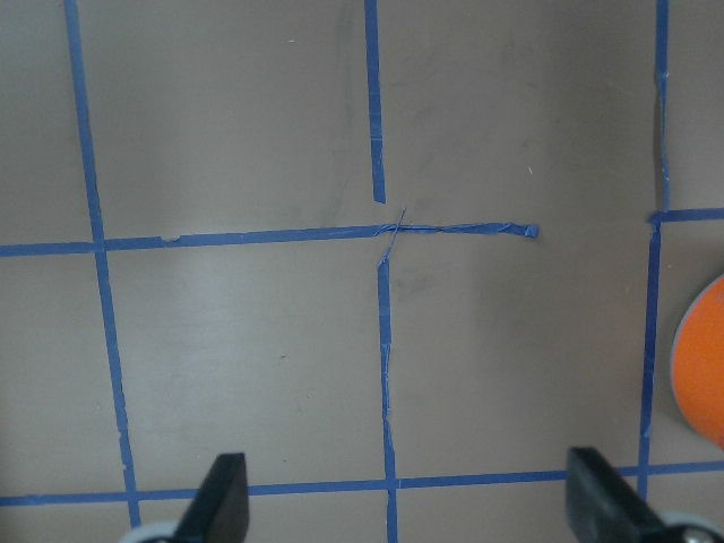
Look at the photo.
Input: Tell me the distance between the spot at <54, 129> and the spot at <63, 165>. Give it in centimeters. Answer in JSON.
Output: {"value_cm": 3.0}
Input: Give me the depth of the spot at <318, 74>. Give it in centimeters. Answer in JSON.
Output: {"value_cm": 42.9}
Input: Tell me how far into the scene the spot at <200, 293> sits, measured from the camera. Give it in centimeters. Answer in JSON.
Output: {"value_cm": 45.8}
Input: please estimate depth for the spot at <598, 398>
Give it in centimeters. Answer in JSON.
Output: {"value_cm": 47.5}
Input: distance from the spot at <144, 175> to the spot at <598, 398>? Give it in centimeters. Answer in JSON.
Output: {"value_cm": 44.4}
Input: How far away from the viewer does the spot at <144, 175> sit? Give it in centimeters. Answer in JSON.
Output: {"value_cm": 44.2}
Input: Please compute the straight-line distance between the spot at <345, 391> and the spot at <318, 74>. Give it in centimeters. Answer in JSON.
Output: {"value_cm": 27.4}
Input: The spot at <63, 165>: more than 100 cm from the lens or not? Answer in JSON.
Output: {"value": false}
